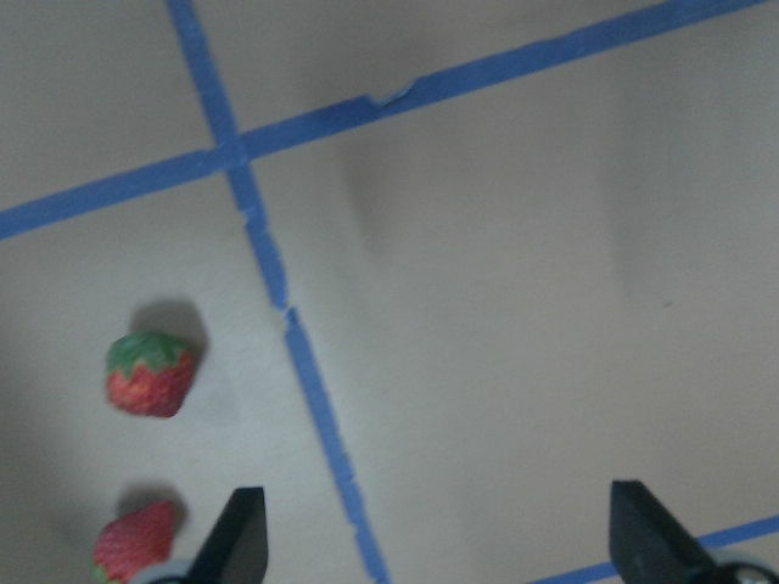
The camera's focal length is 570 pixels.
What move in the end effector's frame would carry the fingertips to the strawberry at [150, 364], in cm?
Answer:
The gripper should go 10.0 centimeters left, 2.8 centimeters up and 4.6 centimeters forward.
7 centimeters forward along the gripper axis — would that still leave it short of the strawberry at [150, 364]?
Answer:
No
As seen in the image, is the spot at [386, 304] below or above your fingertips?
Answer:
The spot at [386, 304] appears above the fingertips in the image.
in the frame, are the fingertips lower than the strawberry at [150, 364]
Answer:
Yes.
